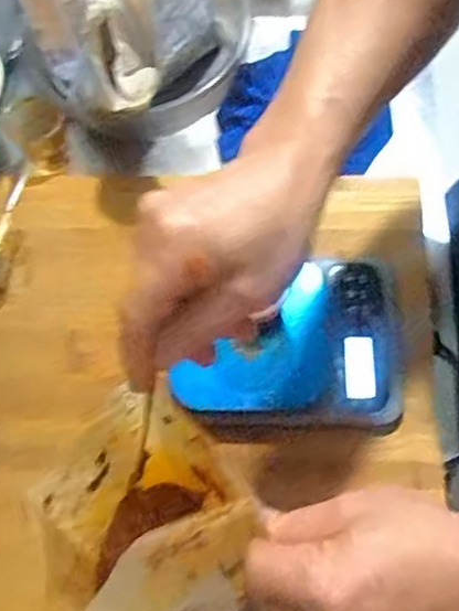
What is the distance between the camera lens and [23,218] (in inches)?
27.35

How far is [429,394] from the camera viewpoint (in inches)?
23.58

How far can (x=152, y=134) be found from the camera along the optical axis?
0.715 m

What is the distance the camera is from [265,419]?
0.584 metres

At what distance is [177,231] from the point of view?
31.8 cm

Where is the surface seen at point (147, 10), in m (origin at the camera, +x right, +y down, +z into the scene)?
(-0.082, -0.293, 0.632)

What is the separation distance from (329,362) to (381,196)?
181 millimetres

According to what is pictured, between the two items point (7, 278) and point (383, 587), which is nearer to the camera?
point (383, 587)

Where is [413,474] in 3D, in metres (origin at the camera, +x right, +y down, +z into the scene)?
(0.155, 0.139, 0.581)

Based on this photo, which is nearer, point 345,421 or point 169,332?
point 169,332

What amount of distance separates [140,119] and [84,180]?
0.298 feet

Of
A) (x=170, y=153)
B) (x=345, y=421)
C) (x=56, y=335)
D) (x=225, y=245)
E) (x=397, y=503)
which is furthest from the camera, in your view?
(x=170, y=153)

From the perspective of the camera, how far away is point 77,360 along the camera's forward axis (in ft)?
2.123

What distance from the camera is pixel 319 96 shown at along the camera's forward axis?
0.358m

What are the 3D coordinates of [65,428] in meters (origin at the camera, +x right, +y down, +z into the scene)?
(-0.145, 0.106, 0.627)

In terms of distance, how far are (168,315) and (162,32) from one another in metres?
0.440

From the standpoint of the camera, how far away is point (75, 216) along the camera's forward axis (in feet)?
2.281

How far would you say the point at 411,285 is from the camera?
24.53 inches

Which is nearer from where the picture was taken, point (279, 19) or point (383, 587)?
point (383, 587)

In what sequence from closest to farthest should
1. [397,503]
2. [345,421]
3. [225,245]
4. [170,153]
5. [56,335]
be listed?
[225,245]
[397,503]
[345,421]
[56,335]
[170,153]

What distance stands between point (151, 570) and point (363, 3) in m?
0.342

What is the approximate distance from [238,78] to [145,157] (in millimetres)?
138

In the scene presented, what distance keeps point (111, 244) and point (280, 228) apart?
382mm
